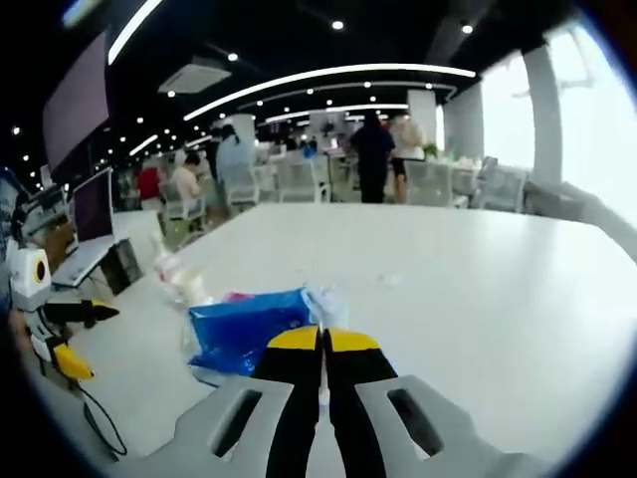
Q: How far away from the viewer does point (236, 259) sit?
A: 58.5 cm
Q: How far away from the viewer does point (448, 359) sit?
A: 23.3 cm
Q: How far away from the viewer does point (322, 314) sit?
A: 11.9 cm
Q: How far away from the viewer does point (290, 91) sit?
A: 432.4 cm
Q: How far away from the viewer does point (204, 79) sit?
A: 217.4 cm
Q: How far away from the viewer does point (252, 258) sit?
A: 58.5 cm
